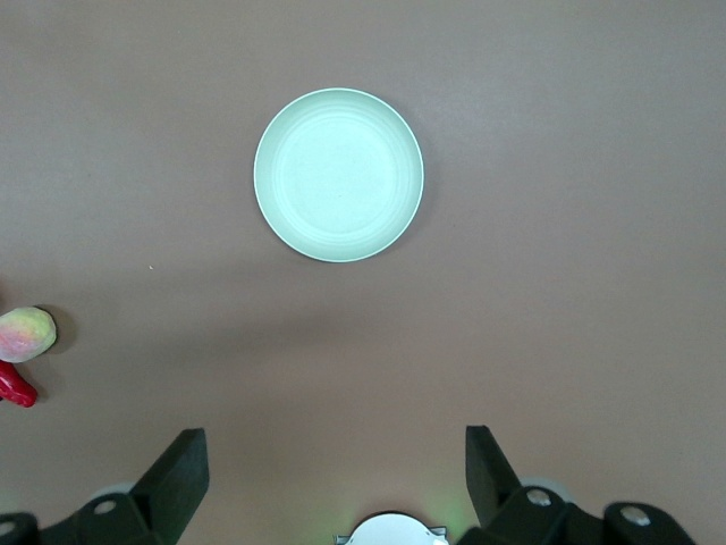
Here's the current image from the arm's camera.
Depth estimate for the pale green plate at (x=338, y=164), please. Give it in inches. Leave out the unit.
23
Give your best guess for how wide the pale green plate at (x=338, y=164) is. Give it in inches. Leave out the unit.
9
